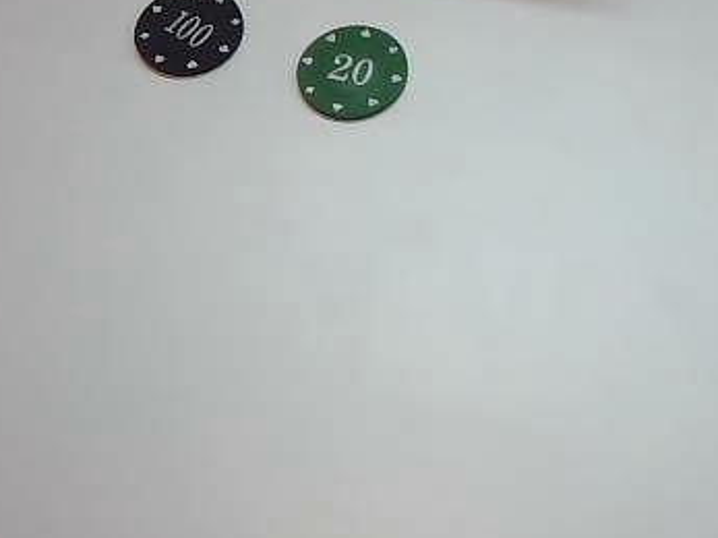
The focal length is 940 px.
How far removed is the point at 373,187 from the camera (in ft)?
1.013

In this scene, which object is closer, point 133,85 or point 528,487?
point 528,487

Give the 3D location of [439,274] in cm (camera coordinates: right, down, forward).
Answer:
(2.5, 0.2, 29.1)

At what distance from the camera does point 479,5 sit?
1.105 feet

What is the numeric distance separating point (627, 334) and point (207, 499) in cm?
13.1

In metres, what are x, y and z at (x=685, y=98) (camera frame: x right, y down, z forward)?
(0.109, -0.057, 0.308)

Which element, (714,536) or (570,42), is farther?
(570,42)

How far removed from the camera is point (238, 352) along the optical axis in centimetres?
28.9

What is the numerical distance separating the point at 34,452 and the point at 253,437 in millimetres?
64

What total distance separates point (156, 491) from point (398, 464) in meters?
0.069

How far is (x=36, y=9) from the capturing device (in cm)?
36.2

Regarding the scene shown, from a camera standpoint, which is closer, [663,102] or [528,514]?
[528,514]

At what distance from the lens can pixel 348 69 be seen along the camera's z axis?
1.082ft

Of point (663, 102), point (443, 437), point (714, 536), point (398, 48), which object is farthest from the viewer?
point (398, 48)

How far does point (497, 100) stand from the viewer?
0.318m

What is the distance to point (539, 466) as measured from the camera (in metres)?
0.260

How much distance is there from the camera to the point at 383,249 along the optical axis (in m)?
0.298

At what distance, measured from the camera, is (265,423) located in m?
0.278

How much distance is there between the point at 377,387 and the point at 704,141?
0.133m

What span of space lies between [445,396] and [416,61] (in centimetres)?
12.3

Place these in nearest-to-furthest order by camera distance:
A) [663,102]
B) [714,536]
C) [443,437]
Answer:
[714,536] < [443,437] < [663,102]

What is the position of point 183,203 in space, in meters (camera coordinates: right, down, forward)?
(-0.057, -0.021, 0.316)

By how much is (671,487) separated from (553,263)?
0.076 meters
